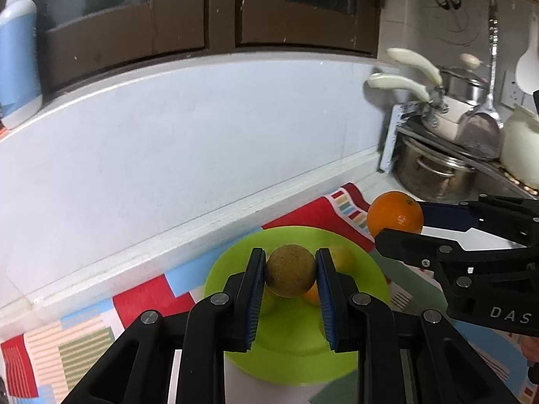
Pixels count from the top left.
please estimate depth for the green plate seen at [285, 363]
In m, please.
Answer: 0.192m
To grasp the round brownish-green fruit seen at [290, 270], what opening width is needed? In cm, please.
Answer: 2.5cm
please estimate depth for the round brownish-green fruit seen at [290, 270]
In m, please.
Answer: 0.106m
